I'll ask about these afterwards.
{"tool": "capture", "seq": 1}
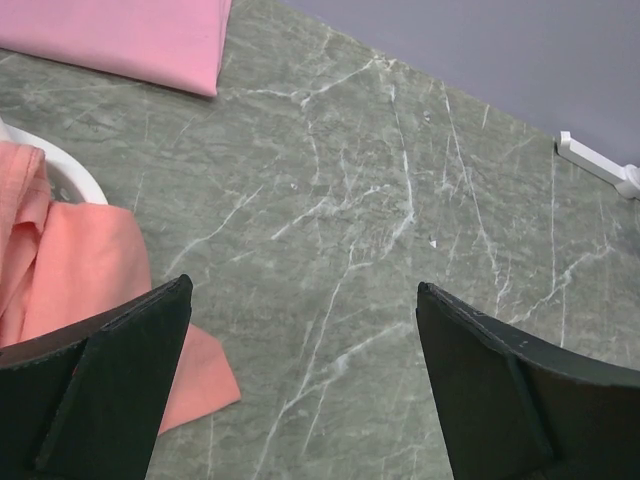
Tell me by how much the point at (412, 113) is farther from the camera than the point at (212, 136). 14.7 cm more distance.
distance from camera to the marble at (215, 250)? Roughly 34.3 cm.
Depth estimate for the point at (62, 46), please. Approximately 33.5 cm.
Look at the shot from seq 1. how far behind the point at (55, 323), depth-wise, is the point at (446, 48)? Approximately 35.6 cm.
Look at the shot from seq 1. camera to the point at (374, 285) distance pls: Depth: 39.8 cm.
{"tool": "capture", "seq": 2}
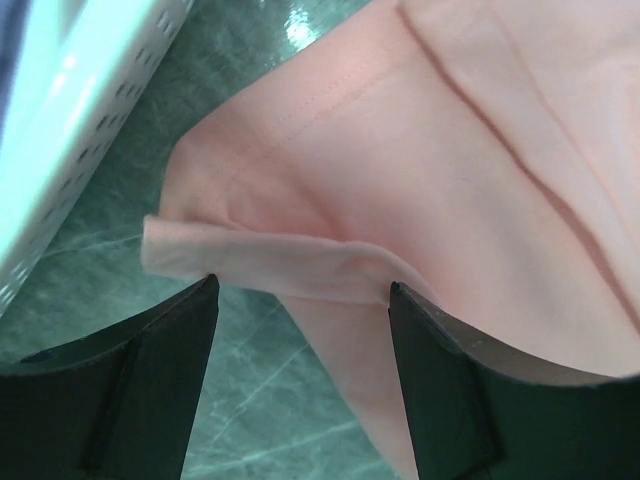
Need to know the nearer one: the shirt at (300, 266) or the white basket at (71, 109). the white basket
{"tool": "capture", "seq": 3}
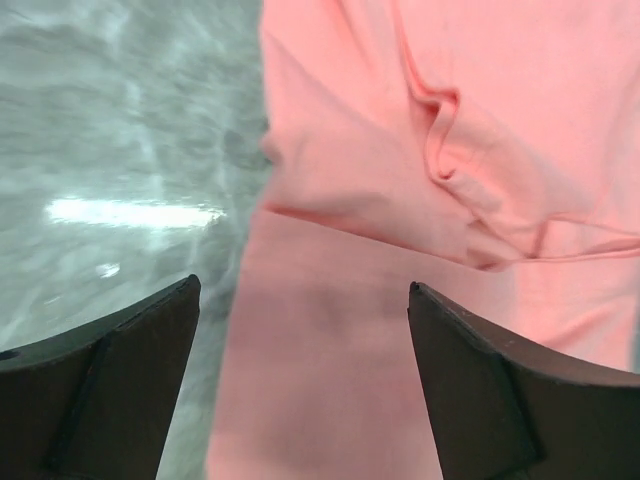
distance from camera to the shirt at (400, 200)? Somewhere near 20.9 cm.
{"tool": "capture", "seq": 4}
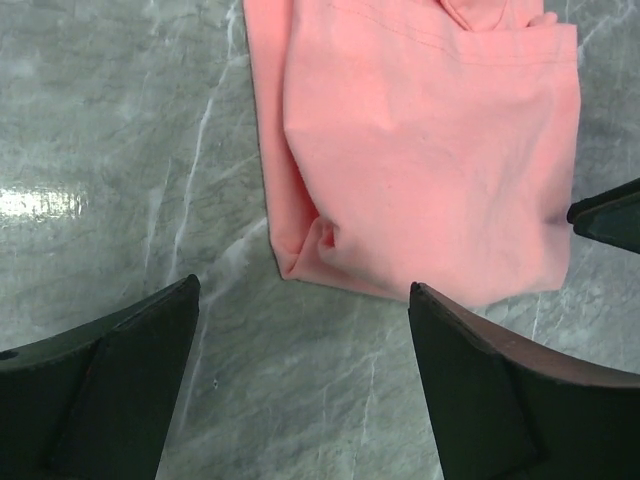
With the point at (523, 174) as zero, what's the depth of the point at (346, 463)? -4.9 cm, approximately.
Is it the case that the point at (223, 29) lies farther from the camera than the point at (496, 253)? Nope
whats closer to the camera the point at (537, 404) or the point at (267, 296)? The point at (537, 404) is nearer.
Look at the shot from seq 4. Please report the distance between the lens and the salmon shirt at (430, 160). 21.3 cm.
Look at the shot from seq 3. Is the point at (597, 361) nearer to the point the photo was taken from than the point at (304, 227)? Nope
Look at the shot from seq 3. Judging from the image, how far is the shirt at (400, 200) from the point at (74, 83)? About 17.2 cm, straight-line.
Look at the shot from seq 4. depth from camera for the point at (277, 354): It's 19.7 cm away.
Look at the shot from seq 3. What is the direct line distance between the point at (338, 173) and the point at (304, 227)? About 3.4 cm, straight-line.
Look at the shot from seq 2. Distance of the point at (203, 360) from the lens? 13.2 cm.
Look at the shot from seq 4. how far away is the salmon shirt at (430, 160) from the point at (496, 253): 7.5 cm or so.
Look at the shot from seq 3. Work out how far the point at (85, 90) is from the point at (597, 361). roughly 33.6 cm
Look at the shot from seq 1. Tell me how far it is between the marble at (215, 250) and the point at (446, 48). Around 44.5 cm.
